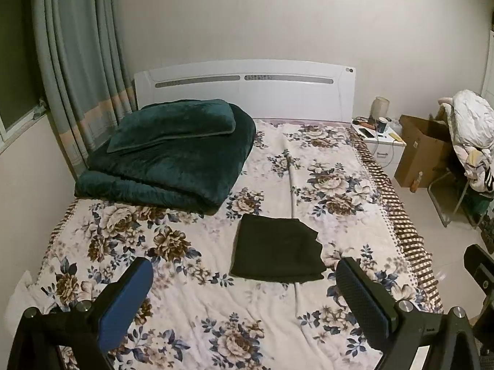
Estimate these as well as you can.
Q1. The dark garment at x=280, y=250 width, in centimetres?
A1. 29.0 centimetres

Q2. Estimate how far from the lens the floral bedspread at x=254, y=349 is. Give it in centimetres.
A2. 47.8 centimetres

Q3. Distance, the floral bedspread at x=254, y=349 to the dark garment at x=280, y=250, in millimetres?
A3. 334 millimetres

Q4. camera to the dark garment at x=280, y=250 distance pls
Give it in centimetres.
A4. 71.0 centimetres

